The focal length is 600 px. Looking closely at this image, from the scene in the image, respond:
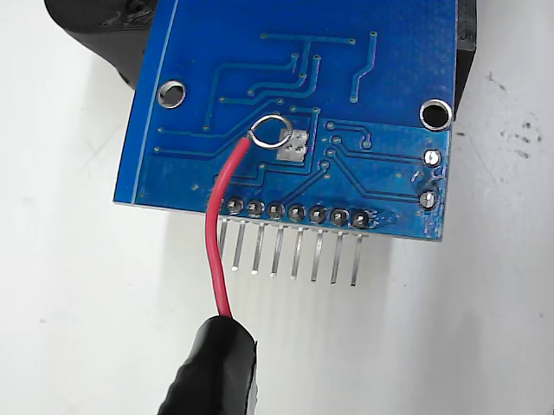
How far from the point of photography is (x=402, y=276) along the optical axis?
220mm

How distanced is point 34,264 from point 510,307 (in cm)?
20.5

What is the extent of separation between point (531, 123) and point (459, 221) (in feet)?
0.169

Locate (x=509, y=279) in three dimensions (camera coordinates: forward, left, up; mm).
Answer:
(212, -82, -27)

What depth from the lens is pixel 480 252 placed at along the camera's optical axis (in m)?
0.216

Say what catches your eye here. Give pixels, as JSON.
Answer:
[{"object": "silver square", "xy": [294, 147]}]

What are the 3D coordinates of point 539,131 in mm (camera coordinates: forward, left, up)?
(220, -99, 32)

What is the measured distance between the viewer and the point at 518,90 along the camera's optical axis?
0.224 meters

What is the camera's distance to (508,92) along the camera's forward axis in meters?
0.225

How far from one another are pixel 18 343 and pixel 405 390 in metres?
0.173

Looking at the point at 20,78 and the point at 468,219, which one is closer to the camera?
the point at 468,219

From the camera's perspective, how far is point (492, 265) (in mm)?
214

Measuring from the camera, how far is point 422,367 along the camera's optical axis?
0.212 metres

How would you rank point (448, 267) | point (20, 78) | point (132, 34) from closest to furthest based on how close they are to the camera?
point (132, 34), point (448, 267), point (20, 78)

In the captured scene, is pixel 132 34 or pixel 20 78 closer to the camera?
pixel 132 34

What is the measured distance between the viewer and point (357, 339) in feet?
0.716

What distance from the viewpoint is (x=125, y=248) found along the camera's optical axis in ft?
0.792
